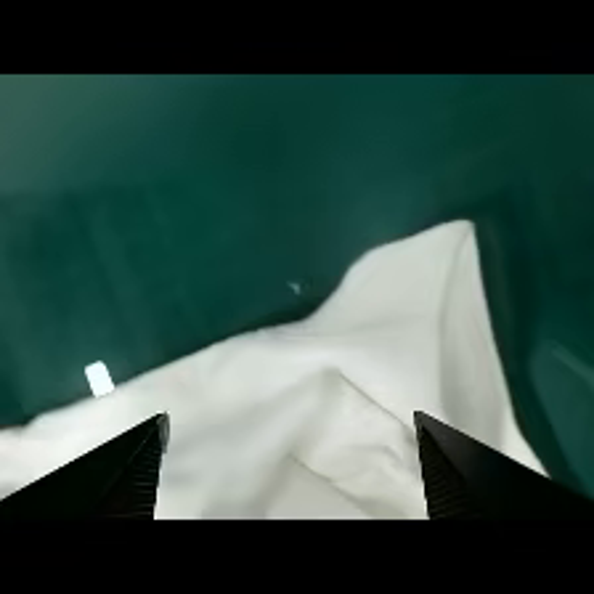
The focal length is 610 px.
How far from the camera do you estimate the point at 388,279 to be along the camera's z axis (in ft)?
0.781

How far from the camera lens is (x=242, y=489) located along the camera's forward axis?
0.939 ft

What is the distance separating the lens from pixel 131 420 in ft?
1.018

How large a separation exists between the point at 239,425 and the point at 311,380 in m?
0.044

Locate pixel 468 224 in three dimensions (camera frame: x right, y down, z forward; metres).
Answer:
(0.074, -0.038, 0.215)

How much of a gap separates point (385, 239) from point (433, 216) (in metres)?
0.020

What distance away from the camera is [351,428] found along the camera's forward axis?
0.844 ft

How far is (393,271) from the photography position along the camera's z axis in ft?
0.773

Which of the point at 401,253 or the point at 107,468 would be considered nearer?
the point at 107,468

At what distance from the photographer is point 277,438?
0.890ft

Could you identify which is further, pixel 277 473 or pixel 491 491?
pixel 277 473

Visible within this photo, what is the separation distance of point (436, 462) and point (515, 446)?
0.310 ft

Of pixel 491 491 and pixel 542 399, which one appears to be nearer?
pixel 491 491

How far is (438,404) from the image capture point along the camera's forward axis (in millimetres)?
240

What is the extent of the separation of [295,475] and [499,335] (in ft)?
0.367

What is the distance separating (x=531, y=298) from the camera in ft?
0.700

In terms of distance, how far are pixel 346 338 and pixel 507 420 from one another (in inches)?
2.71

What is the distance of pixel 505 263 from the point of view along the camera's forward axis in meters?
0.214

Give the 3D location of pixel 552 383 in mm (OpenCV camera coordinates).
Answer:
(105, 19, 217)

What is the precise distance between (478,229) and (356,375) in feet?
0.251

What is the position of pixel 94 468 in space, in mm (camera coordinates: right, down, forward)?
(-35, 30, 132)
